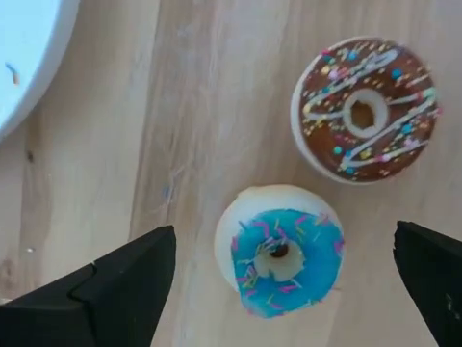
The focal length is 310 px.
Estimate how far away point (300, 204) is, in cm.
11.2
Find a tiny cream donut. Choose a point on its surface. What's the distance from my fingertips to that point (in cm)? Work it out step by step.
Where the fingertips would meet: pixel (282, 231), depth ≈ 11.0 cm
Tiny cream donut: pixel (280, 250), depth ≈ 11.1 cm
Forward = object depth - fingertip depth = 11.1 - 11.0 = 0.1 cm
Right of the fingertips ≈ -0.1 cm
Down from the fingertips ≈ 0.7 cm
Total distance = √(forward² + right² + down²) = √(0.1² + (-0.1)² + 0.7²) = 0.7 cm
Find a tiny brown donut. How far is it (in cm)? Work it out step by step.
Position in the image: (365, 110)
Opposite edges: (311, 163), (417, 57)
Apparent span = √((417 - 311)² + (163 - 57)²) = 150 px
Real span ≈ 4.7 cm
Depth = focal length × real span / apparent span = 310 × 4.7 / 150 = 9.7 cm
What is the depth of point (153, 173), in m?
0.126
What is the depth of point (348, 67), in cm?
9.8
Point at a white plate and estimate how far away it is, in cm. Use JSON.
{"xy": [4, 34], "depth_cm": 10.9}
